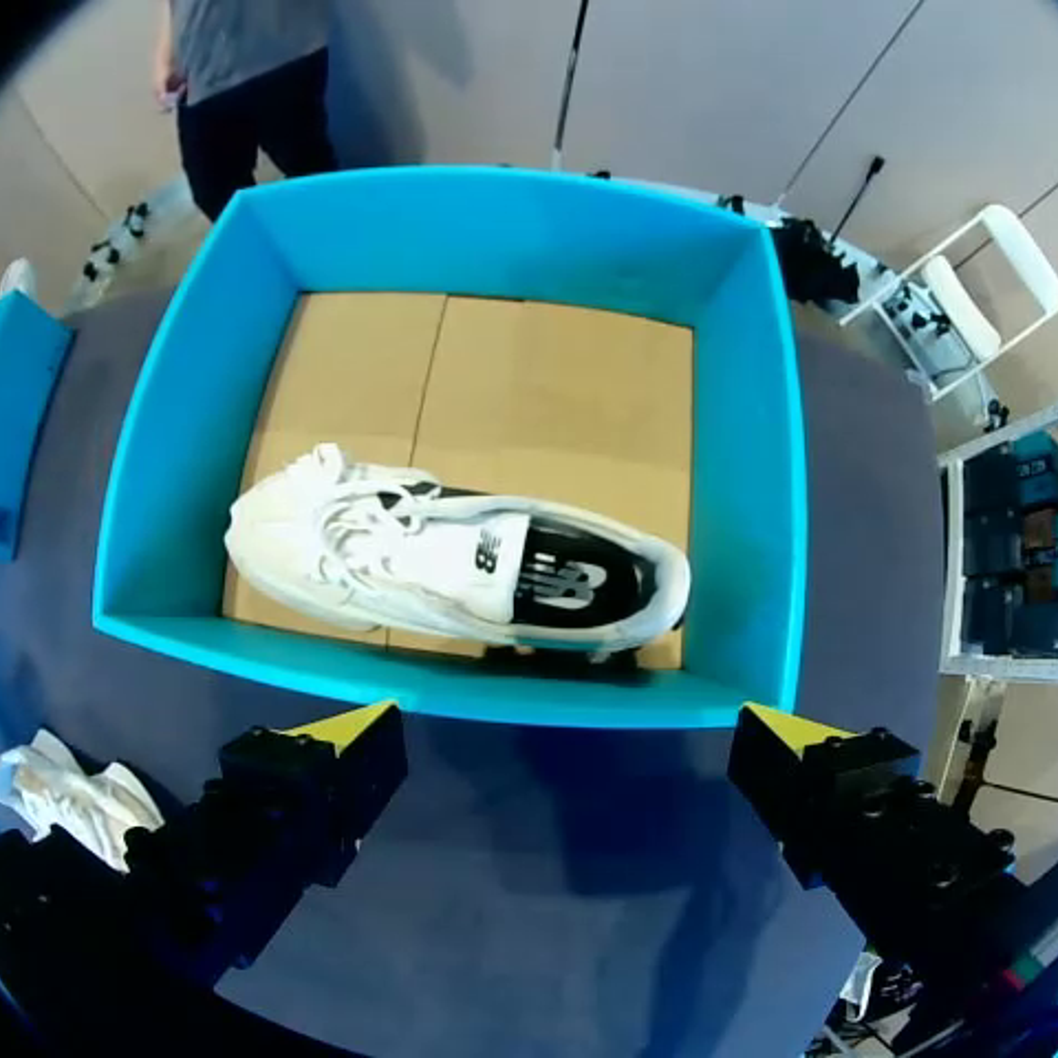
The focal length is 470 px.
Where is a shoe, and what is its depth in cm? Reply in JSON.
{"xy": [360, 545], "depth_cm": 22.5}
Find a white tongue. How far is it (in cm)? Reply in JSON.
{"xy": [459, 560], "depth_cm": 21.7}
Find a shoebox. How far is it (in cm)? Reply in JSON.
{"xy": [580, 252], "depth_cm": 28.7}
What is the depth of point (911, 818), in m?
0.051
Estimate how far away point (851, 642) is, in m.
0.352
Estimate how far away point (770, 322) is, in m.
0.234
